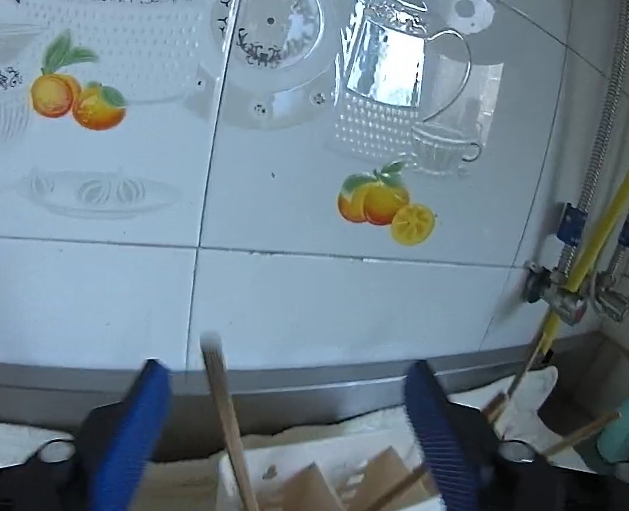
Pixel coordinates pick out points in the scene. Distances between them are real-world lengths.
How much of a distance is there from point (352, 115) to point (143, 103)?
0.482 ft

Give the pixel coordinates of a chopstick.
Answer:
[232, 431]

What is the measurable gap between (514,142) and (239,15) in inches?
10.82

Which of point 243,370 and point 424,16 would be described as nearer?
point 424,16

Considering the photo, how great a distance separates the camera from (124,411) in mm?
89

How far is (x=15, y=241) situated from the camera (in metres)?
0.237

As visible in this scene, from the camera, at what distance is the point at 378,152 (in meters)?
0.316

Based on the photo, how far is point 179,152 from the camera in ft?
0.855

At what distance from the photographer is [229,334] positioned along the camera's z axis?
33.0 centimetres

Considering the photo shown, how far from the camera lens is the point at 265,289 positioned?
32.6 cm

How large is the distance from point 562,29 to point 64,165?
468 millimetres

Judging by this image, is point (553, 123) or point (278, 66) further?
point (553, 123)

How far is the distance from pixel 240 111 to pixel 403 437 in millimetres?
256

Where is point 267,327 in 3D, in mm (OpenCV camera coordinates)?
(-38, 59, 341)

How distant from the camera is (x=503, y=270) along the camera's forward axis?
0.427m

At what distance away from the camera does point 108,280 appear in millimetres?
275

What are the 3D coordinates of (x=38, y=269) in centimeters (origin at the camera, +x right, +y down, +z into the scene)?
(-19.3, 0.9, 25.0)

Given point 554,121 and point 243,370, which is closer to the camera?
point 243,370
